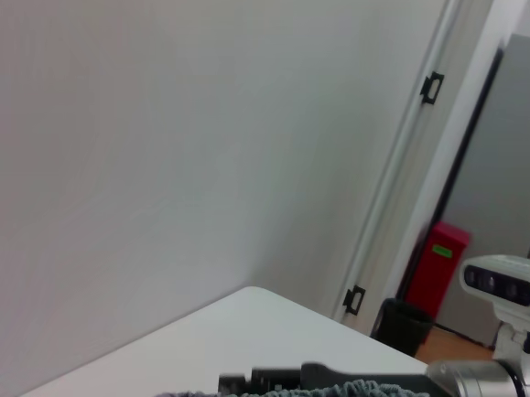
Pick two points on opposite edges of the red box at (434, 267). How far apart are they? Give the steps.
Actual span: about 15.9 cm
Opposite edges: (419, 261), (451, 275)
Apparent span = sqrt((451 - 419)^2 + (275 - 261)^2) = 35 px
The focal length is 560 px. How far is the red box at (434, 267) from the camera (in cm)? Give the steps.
Depth = focal length * actual span / apparent span = 560 * 15.9 / 35 = 254.4 cm
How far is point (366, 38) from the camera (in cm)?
87.0
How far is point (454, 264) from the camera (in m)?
2.68
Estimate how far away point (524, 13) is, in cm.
279.3
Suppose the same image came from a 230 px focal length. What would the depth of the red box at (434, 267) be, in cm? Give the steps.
Depth = focal length * actual span / apparent span = 230 * 15.9 / 35 = 104.5 cm
